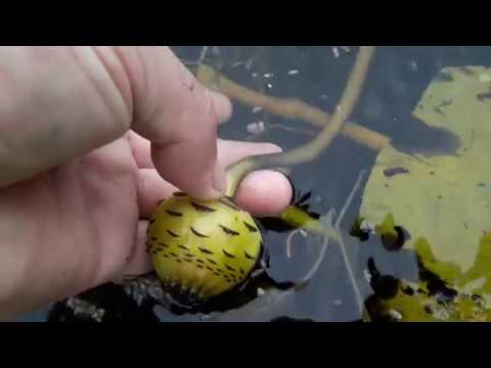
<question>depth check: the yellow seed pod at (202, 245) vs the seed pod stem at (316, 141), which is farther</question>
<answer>seed pod stem</answer>
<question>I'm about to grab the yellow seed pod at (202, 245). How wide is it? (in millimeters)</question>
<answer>36</answer>
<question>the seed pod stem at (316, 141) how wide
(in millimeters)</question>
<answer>6</answer>
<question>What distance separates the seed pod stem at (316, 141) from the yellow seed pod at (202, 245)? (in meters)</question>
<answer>0.090</answer>
